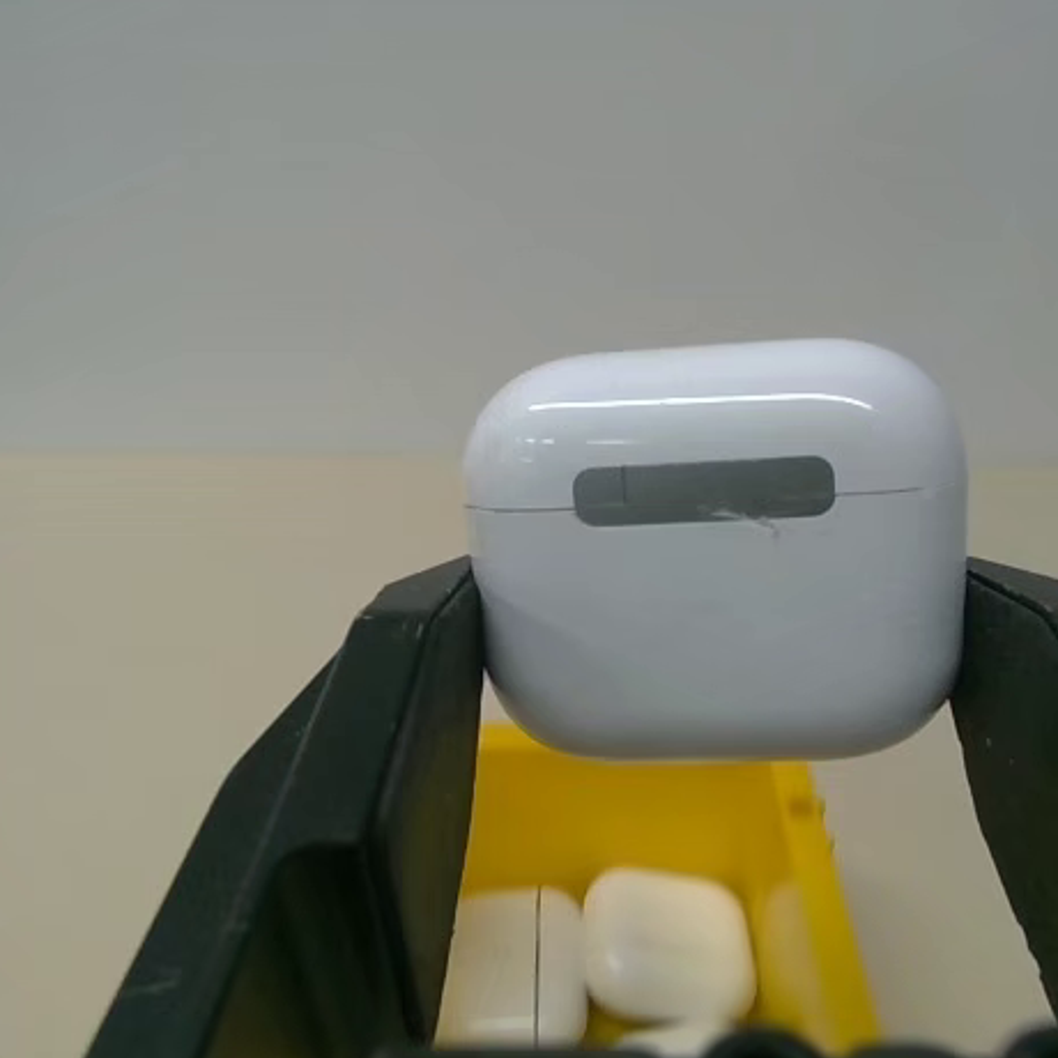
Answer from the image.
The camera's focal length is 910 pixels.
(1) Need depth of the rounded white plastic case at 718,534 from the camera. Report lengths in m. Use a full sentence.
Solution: The rounded white plastic case at 718,534 has a depth from the camera of 0.085 m.
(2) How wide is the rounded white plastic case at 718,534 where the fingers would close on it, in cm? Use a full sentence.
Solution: Measured across, the rounded white plastic case at 718,534 comes to 4.7 cm.
